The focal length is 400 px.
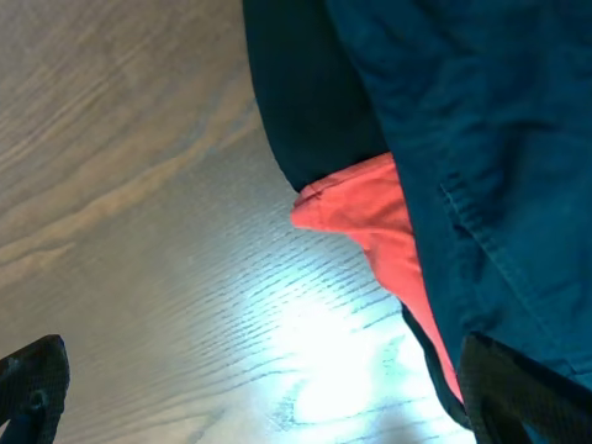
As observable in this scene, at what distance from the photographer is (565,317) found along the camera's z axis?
0.250 metres

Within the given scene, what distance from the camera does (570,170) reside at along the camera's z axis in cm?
22.0

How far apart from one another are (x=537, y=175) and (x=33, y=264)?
1.181 ft

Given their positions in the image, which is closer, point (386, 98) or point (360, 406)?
point (386, 98)

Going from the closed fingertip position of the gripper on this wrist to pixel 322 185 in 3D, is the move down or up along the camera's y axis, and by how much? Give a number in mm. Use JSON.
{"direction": "up", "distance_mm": 56}

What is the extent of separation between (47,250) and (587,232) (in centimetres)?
36.7

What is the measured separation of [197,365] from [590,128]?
30.2 centimetres

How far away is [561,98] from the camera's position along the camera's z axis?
215mm

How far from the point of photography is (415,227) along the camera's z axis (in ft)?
0.748

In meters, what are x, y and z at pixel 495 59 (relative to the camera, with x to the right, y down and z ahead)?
(0.103, -0.084, 0.216)

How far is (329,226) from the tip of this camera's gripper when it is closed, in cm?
15.1

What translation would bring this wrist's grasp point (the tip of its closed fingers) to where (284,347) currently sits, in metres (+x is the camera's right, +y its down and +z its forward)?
(-0.001, 0.062, 0.215)

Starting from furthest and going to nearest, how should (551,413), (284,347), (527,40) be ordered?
(284,347) → (527,40) → (551,413)

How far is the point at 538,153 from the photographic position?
0.221 meters

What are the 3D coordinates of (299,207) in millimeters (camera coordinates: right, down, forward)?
(1, -9, 242)

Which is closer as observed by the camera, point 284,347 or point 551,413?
point 551,413

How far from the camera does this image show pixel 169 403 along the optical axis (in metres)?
0.335

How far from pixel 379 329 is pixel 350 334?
0.021 metres

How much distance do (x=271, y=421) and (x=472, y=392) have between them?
276mm

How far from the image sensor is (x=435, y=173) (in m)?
0.227

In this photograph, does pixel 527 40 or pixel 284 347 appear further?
pixel 284 347

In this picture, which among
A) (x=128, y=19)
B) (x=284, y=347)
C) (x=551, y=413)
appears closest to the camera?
(x=551, y=413)

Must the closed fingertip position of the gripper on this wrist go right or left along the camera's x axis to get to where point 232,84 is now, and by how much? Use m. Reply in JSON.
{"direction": "left", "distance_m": 0.033}

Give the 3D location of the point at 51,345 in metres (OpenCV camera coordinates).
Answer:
(-0.055, 0.028, 0.085)

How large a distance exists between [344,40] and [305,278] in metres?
0.158

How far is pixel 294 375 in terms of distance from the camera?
0.315 meters

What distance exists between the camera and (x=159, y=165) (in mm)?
280
